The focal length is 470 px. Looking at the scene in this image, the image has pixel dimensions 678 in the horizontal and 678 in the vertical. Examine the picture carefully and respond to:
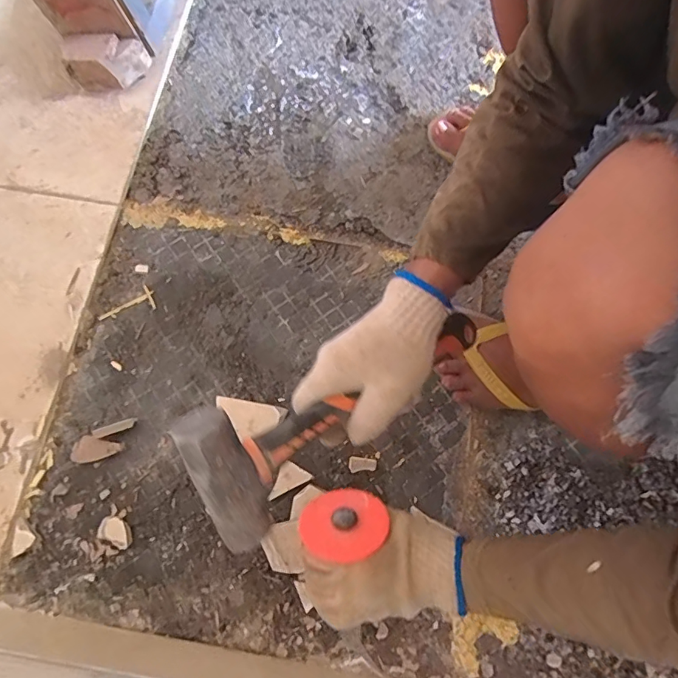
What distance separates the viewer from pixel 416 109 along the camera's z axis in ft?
2.331

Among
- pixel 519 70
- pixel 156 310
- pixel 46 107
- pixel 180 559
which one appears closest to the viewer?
pixel 519 70

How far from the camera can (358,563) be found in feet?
1.237

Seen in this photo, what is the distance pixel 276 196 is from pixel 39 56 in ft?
1.483

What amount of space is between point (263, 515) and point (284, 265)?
0.377m

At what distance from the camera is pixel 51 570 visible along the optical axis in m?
0.525

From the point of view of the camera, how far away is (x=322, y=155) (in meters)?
0.687

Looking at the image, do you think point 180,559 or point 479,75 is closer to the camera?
point 180,559

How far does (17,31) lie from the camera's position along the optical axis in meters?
0.745

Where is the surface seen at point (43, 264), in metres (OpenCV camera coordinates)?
(-0.389, -0.098, 0.616)

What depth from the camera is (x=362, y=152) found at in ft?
2.253

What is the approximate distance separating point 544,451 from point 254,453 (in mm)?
390

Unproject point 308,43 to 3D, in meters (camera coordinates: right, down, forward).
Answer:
(-0.048, -0.470, 0.744)

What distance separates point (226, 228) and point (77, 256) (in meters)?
0.201

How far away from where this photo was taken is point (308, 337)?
0.603 meters

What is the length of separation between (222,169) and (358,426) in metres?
0.478

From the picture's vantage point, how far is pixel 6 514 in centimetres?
53.5

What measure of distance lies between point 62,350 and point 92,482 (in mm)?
168

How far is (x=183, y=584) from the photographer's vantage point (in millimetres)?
523

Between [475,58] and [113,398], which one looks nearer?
[113,398]

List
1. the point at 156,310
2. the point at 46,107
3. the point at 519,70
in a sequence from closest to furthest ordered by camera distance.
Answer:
the point at 519,70, the point at 156,310, the point at 46,107

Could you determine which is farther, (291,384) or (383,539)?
(291,384)

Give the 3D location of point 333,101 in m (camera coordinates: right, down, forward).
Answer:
(-0.009, -0.363, 0.715)
